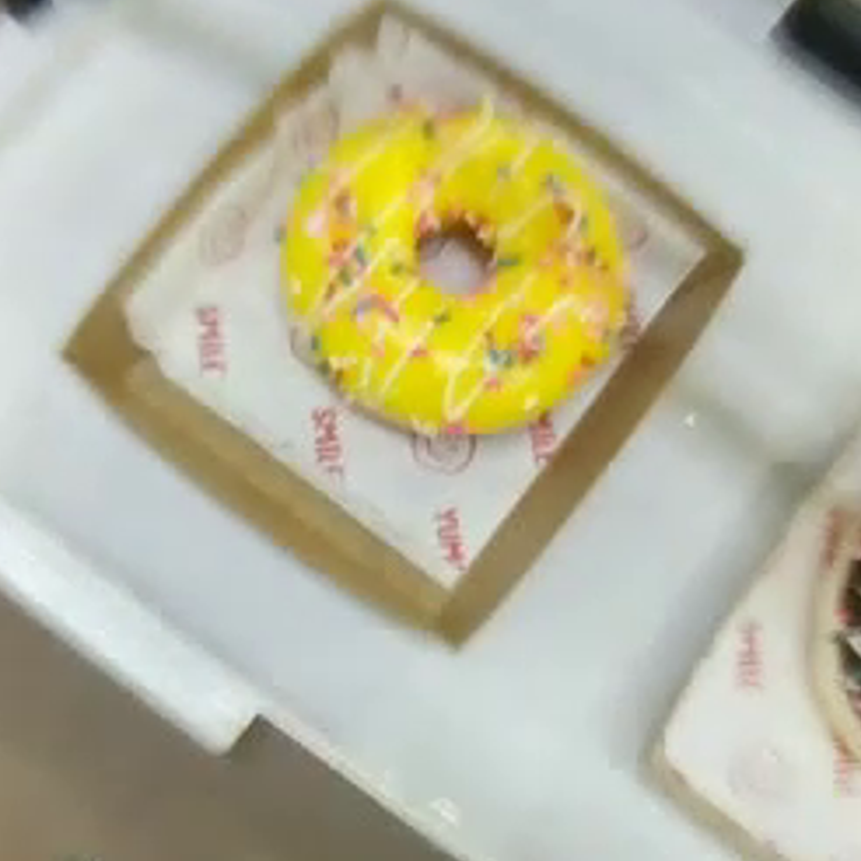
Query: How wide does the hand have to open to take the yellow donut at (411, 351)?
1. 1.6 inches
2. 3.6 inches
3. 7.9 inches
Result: 2
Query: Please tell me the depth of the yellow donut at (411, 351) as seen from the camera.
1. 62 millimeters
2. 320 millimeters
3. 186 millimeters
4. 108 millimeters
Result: 2
